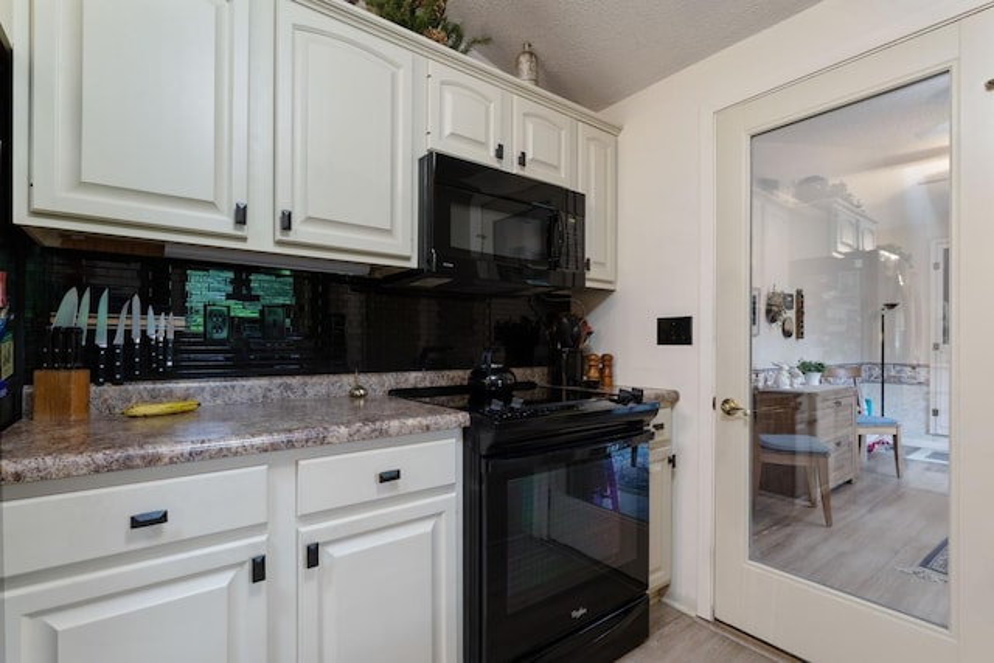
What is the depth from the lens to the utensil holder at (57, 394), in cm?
124.0
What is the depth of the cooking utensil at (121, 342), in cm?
139.9
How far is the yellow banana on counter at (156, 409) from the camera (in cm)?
131.3
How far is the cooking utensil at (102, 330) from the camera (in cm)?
137.2
